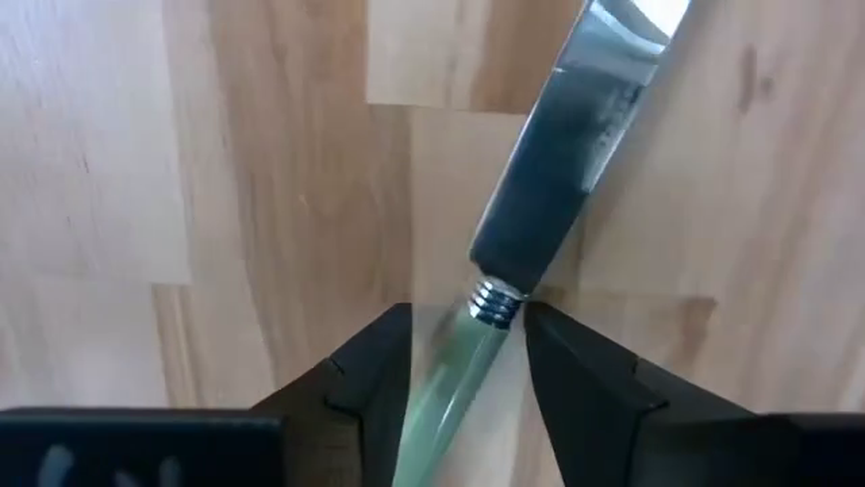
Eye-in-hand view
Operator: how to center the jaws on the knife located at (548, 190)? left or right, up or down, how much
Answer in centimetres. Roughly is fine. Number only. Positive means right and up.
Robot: (+1, +3)
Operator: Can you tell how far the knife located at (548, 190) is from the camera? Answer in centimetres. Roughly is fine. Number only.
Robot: 10
